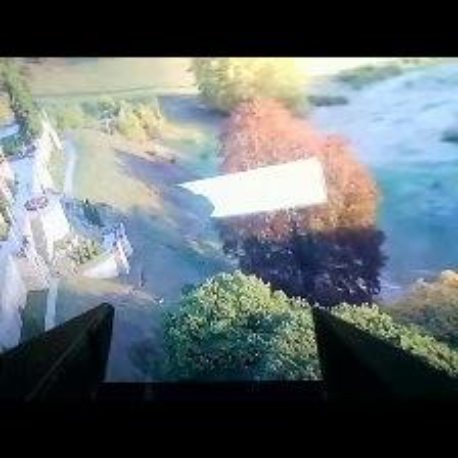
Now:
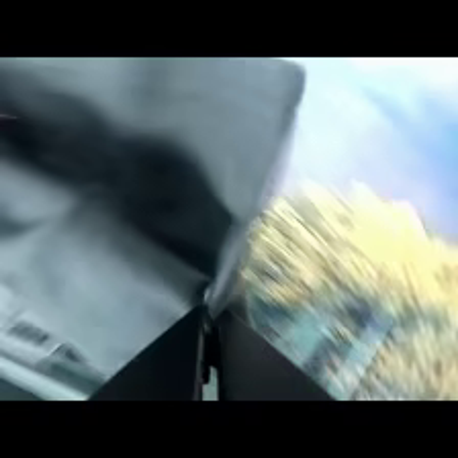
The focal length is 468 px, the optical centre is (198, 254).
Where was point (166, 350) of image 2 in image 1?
on the gripper
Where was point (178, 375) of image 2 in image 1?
on the gripper
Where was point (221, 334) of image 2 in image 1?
on the gripper
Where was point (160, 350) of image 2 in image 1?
on the gripper
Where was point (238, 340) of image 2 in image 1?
on the gripper
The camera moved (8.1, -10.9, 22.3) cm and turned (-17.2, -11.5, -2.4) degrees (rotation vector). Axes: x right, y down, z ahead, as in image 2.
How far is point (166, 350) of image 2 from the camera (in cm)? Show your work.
In image 1: it moves with the camera, so can't triangulate
Estimated depth: about 12.2 cm
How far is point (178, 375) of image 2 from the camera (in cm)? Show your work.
In image 1: it moves with the camera, so can't triangulate
Estimated depth: about 11.4 cm
